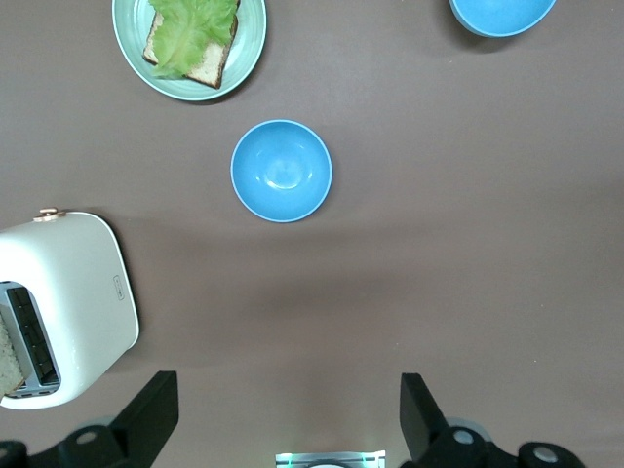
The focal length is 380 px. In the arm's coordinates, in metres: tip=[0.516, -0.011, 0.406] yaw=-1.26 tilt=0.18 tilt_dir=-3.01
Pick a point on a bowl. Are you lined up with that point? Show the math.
Bowl: pixel (280, 170)
Going straight down, the gripper lands at: (316, 207)
Offset right in the picture ≈ -0.050 m
Offset up in the picture ≈ 0.057 m
Picture right, in the arm's axes = (cos(yaw), sin(yaw)) = (cos(-1.26), sin(-1.26)) = (0.306, -0.952)
Picture up, in the arm's axes = (-sin(yaw), cos(yaw)) = (0.952, 0.306)
Move = offset right × picture right + offset up × picture up = -0.050 × (0.306, -0.952) + 0.057 × (0.952, 0.306) = (0.039, 0.065) m
Goal = tip + move = (0.516, -0.011) + (0.039, 0.065) = (0.555, 0.054) m
Distance to move = √(0.039² + 0.065²) = 0.076 m
Lined up (within 0.02 m)? 0.076 ≥ 0.02, so no
